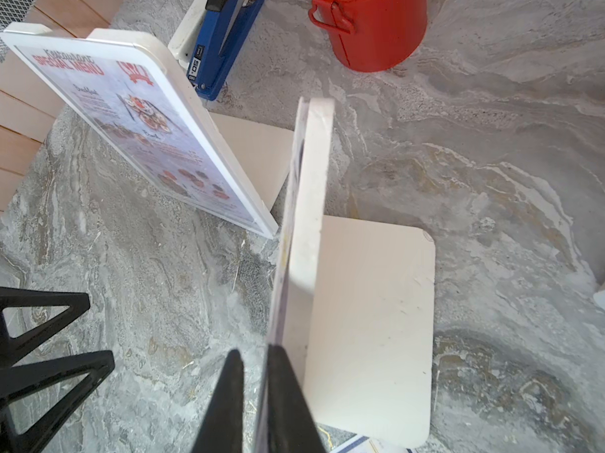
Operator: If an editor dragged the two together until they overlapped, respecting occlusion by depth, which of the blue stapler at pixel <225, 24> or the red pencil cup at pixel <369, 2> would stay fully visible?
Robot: The red pencil cup
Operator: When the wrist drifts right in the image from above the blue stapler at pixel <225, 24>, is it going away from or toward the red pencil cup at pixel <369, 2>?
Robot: Toward
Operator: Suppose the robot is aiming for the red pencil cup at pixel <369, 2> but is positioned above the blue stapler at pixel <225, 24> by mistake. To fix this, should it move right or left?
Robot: Right
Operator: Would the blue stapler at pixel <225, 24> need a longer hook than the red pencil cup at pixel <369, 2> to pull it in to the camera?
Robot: Yes
